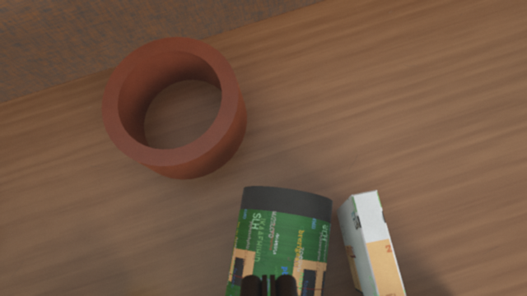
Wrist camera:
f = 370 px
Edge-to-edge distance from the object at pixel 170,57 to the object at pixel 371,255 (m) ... 0.091 m
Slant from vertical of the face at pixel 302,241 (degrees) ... 64°
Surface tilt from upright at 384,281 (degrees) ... 90°
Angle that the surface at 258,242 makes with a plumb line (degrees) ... 66°
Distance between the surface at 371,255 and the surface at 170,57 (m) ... 0.200 m
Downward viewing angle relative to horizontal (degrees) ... 73°
